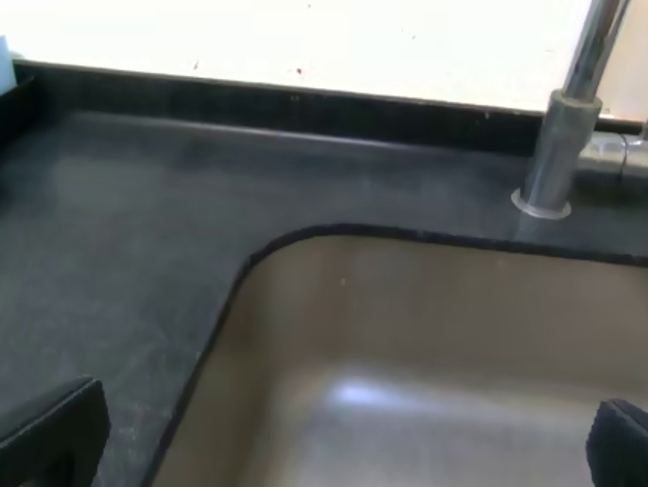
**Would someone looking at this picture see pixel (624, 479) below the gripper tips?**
Yep

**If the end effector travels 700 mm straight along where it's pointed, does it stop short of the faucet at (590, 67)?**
Nope

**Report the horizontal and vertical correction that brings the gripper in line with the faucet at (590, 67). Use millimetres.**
Right 162 mm, up 19 mm

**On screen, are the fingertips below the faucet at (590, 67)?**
Yep

